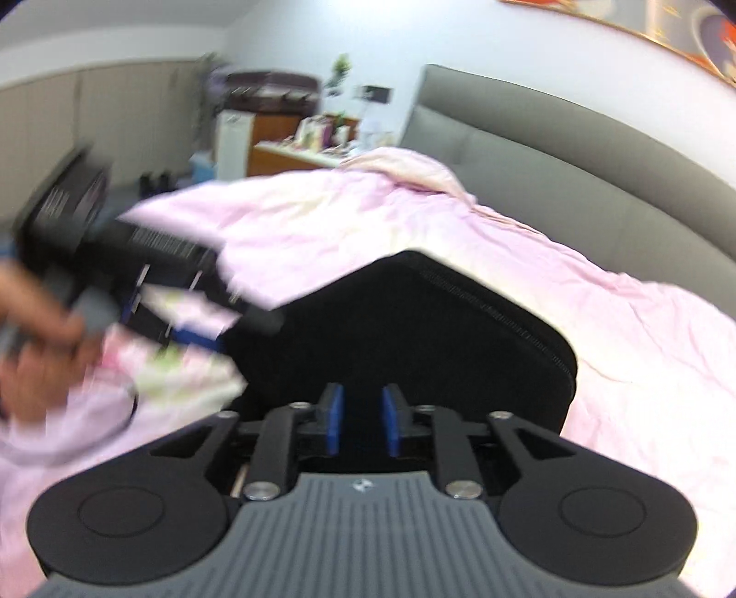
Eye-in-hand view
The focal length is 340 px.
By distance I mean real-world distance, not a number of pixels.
pixel (586, 182) → pixel (444, 60) length:
83.1 cm.
pixel (144, 388) vs pixel (604, 293) closest:
Pixel (144, 388).
nearer to lens (pixel (143, 192) / pixel (637, 197)):
Pixel (637, 197).
pixel (444, 60) z-depth:
118.3 cm.
pixel (586, 182) depth value:
88.0 cm.
pixel (144, 388) → pixel (650, 365) length:
68.3 cm.
sensor-to-pixel (650, 365) distance:
41.7 cm.
